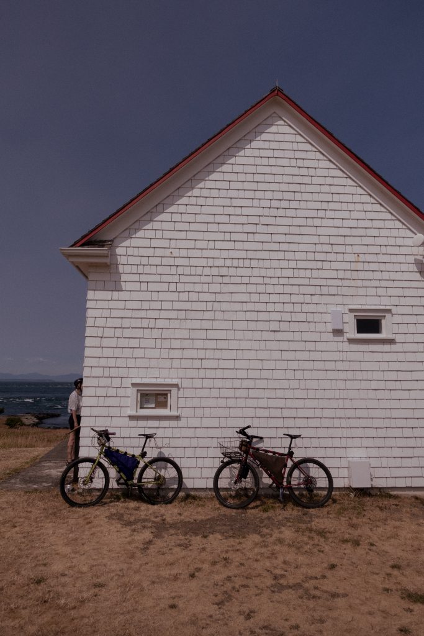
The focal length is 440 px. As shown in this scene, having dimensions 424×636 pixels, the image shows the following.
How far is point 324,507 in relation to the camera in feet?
24.2

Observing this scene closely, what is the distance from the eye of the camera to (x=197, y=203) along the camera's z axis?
862 cm

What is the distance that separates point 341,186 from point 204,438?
5.61m

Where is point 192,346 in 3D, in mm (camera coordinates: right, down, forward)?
(-355, 521, 8156)

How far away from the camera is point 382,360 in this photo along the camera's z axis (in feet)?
27.5

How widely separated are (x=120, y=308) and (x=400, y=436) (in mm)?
5690

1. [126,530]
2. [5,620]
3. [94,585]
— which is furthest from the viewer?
[126,530]

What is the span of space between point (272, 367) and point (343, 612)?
14.7ft

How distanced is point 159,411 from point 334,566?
387 centimetres

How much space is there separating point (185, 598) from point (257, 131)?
8129mm

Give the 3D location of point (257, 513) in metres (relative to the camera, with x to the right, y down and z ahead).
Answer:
(0.73, 3.10, 7.00)

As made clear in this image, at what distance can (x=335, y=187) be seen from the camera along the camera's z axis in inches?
349

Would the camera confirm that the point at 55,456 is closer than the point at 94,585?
No

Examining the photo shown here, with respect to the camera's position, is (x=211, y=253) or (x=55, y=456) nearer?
(x=211, y=253)

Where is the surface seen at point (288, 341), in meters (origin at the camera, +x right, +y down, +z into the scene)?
(1.44, 0.45, 8.29)

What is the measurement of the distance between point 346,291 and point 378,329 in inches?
37.8

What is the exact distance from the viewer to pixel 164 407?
8055 mm

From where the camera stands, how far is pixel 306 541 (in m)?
5.84

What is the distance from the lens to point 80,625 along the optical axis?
3.82 meters

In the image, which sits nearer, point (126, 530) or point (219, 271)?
point (126, 530)

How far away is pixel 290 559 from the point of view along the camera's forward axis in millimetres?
5270

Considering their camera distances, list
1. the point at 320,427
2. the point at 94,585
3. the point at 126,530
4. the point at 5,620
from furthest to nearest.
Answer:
the point at 320,427
the point at 126,530
the point at 94,585
the point at 5,620

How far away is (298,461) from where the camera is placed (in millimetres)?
7484
